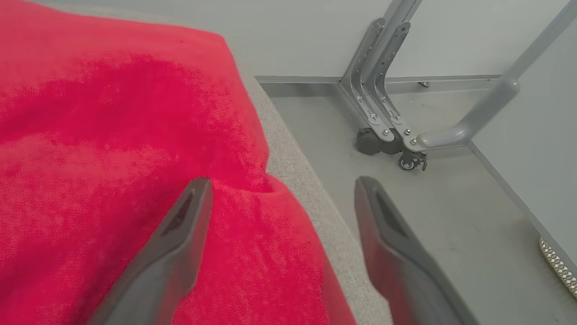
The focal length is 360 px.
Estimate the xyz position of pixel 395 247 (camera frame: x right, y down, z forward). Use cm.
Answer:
(2.4, 1.9, 8.1)

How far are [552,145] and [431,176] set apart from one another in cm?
29.6

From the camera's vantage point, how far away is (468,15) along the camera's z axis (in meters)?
0.827

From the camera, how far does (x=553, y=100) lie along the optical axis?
66.1 cm

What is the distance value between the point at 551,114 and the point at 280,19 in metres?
0.537

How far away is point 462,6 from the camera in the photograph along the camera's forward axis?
0.791 meters

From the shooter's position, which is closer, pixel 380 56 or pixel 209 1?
pixel 209 1

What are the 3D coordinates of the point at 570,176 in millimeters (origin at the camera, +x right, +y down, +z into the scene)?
(502, 24, 640)

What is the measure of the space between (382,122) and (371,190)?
855mm

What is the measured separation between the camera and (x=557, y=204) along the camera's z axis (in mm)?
660

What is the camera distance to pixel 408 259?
7.8 cm

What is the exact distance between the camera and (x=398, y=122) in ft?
3.071

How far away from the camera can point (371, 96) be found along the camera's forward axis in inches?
36.77

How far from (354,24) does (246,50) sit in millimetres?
238

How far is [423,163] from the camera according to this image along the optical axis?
0.938 m

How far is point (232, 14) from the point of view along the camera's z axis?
613 millimetres

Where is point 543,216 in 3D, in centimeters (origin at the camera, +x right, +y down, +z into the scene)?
(48.1, 10.2, 68.0)

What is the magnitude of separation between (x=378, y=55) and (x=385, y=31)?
60 millimetres

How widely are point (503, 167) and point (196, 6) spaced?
673 millimetres
